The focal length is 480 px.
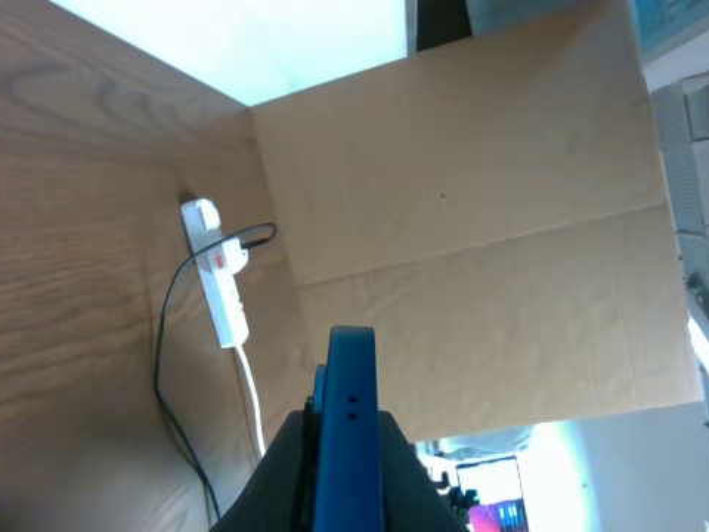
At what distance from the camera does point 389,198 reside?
3.290 ft

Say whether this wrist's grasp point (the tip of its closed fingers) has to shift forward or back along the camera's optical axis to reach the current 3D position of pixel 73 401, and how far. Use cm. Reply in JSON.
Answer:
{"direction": "forward", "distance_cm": 28.7}

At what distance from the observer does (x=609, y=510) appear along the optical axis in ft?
10.864

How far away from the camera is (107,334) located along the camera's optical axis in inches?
17.32

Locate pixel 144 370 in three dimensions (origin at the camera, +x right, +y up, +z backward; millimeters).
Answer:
(-215, -106, -483)

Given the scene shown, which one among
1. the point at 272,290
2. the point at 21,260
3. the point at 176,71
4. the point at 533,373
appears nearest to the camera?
the point at 21,260

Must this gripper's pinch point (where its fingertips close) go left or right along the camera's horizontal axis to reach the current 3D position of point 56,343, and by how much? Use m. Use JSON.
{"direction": "left", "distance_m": 0.237}

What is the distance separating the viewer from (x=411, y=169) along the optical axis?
98.6 cm

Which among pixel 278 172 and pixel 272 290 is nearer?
pixel 272 290

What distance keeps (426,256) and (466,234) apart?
3.65 inches

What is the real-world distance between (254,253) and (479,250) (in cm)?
45.3

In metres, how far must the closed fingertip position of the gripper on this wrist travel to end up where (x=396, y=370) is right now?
0.982

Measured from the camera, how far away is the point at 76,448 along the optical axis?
1.230ft

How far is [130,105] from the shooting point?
1.885 feet

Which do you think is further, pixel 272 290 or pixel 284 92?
pixel 284 92

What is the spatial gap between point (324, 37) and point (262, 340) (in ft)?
1.651

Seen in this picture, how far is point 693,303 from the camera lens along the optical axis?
2930 millimetres

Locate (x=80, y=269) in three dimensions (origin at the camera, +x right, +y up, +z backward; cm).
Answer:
(-24.8, -0.3, -42.7)

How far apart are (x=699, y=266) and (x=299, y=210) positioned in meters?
2.811

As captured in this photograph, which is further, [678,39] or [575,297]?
[678,39]

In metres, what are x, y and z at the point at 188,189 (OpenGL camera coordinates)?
(-0.236, 0.108, -0.674)

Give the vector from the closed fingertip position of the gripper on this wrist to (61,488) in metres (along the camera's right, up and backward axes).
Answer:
(-0.218, -0.134, -0.258)

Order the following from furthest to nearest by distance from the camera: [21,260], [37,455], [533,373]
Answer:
1. [533,373]
2. [21,260]
3. [37,455]

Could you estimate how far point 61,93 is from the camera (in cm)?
45.4

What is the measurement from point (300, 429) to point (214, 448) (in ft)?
1.846

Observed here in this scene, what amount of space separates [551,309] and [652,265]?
0.203 m

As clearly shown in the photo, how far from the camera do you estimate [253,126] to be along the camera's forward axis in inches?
40.75
